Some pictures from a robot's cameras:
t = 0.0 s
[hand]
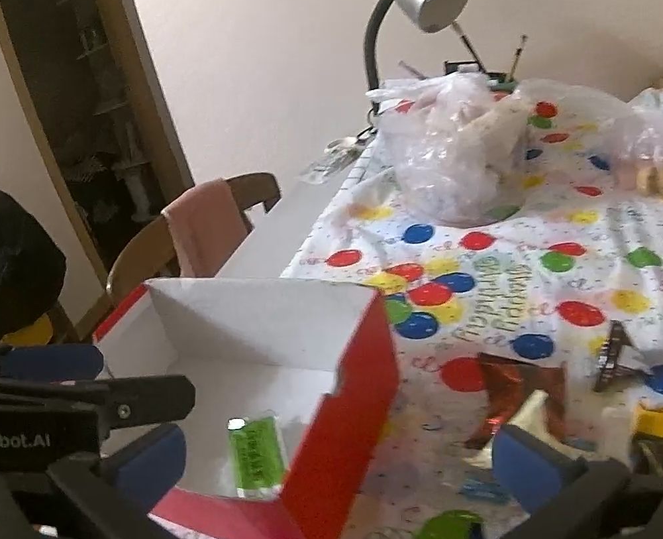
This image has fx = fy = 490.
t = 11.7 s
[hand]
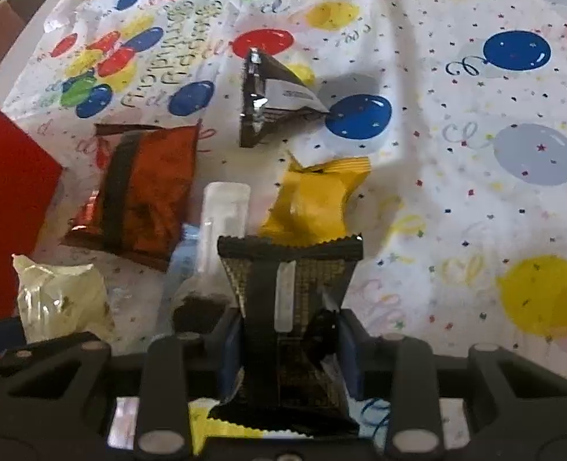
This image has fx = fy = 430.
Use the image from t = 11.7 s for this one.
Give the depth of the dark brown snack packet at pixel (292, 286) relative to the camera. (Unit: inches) 5.4 inches.
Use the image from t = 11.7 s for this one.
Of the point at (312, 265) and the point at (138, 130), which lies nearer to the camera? The point at (312, 265) is closer.
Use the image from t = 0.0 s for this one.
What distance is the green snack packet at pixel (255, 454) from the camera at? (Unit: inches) Roughly 15.6 inches from the viewpoint.
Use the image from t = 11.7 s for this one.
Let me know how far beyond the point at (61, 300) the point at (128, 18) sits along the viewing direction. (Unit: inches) I'd say 10.5 inches.
